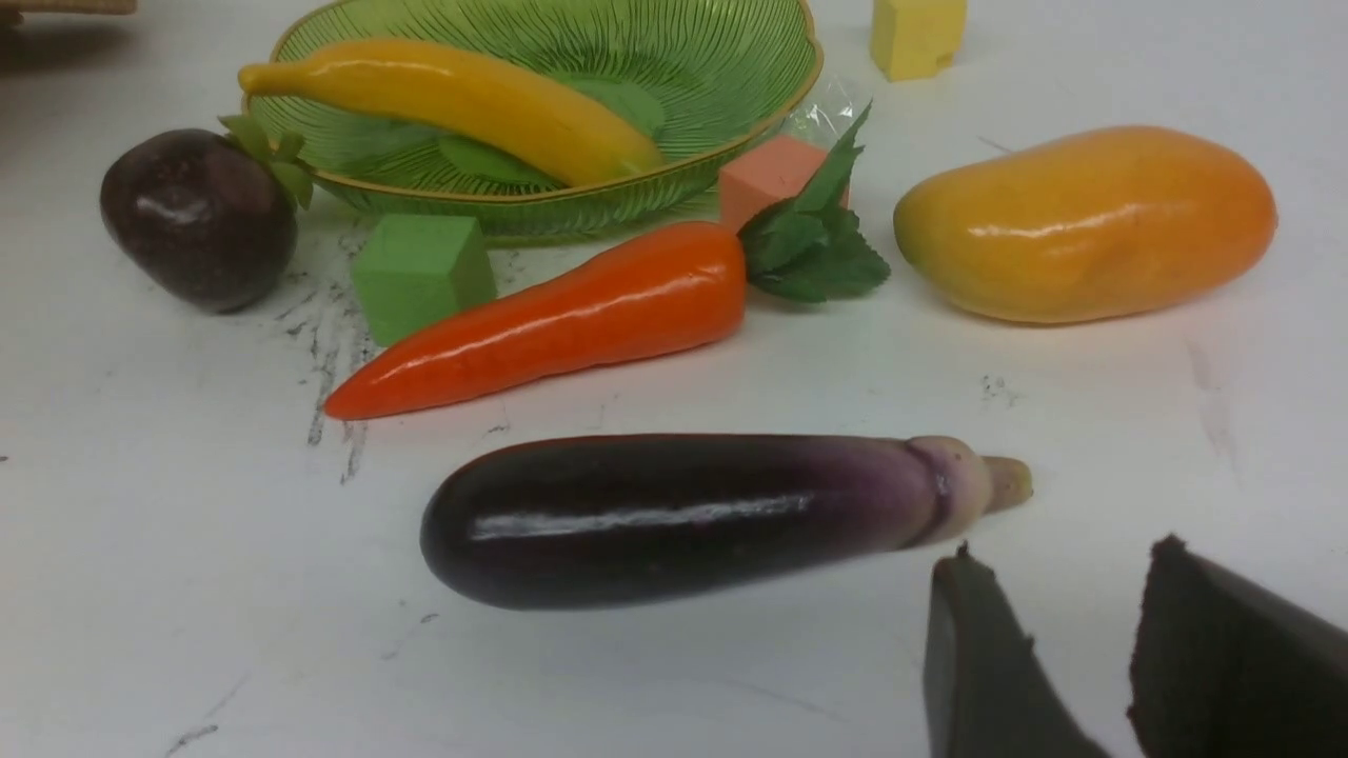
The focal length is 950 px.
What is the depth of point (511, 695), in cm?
24.2
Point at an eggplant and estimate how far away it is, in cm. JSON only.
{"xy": [615, 519], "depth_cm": 23.6}
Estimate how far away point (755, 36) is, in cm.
45.2
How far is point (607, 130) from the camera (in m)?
0.39
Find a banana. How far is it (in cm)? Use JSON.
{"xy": [409, 80], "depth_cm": 38.8}
